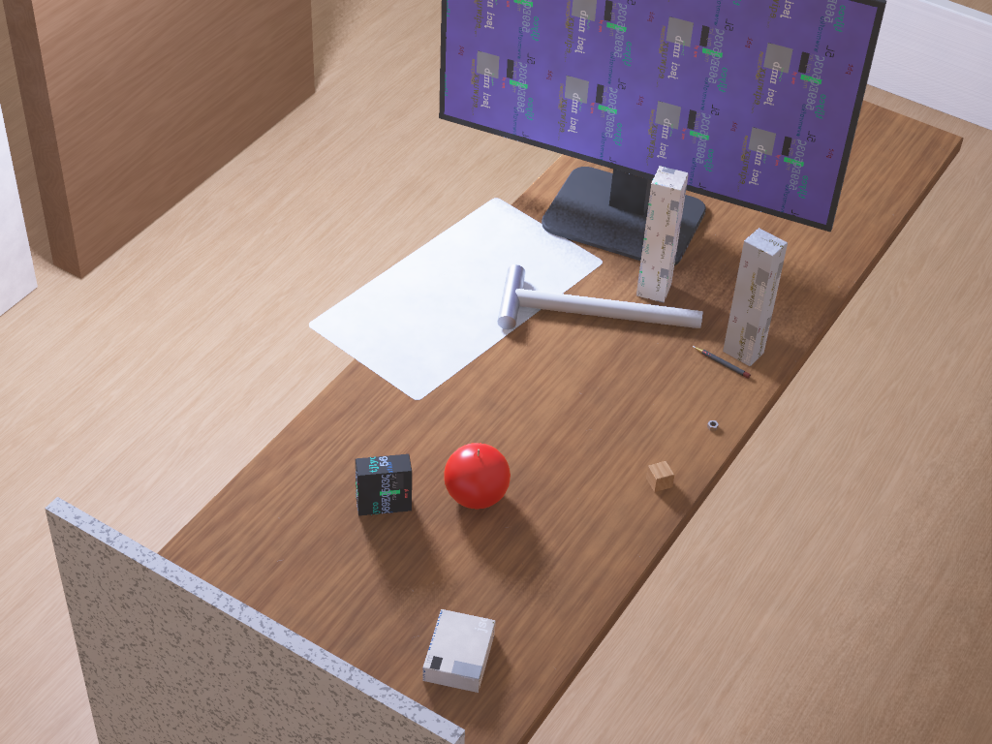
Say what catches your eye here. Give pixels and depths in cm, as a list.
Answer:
- box (662, 233): 233.3 cm
- hammer (584, 305): 237.5 cm

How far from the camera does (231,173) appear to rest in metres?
3.787

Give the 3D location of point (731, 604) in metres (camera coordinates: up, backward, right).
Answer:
(-0.415, -2.985, 0.421)

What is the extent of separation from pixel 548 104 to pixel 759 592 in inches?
40.95

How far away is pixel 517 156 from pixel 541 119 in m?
1.399

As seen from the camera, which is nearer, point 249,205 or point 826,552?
point 826,552

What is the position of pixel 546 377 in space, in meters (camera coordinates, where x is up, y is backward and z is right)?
(-0.007, -2.302, 0.070)

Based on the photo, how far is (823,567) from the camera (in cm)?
305.5

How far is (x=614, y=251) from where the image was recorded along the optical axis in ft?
8.157

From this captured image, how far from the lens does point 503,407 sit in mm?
2258

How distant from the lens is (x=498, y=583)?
2.047m

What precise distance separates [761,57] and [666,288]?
35.3cm

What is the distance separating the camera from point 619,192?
8.293 feet

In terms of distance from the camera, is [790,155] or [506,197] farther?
[506,197]

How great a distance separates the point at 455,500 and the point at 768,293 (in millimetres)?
514

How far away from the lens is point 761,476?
10.518 feet

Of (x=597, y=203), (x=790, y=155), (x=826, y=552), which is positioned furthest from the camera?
(x=826, y=552)

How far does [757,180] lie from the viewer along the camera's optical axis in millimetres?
2399
